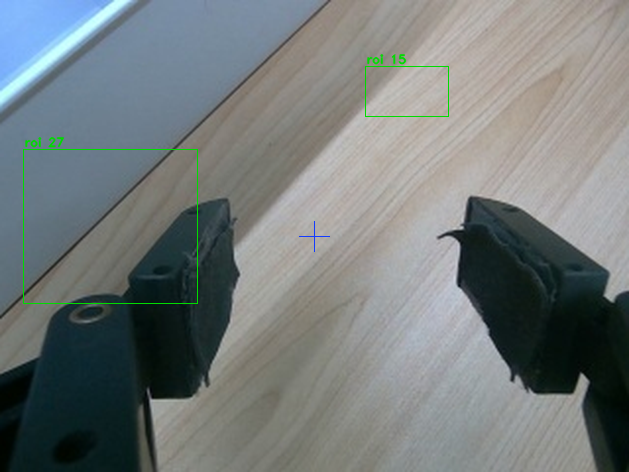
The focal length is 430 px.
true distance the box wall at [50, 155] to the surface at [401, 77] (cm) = 14.3
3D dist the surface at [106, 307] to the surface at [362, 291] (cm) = 10.6
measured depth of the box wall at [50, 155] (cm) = 11.0
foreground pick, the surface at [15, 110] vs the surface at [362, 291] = surface at [15, 110]
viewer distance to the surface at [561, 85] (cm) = 19.6
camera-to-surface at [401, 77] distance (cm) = 19.0
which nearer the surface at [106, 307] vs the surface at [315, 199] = surface at [106, 307]
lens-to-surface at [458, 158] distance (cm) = 18.2
